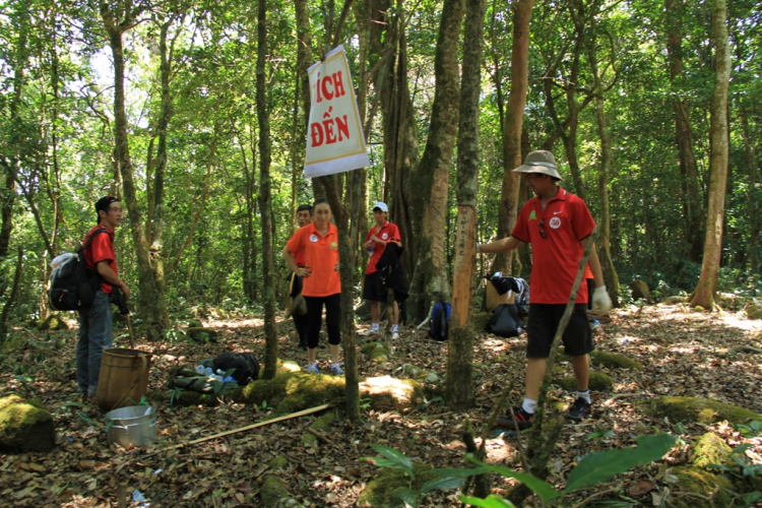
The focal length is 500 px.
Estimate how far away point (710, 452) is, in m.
2.980
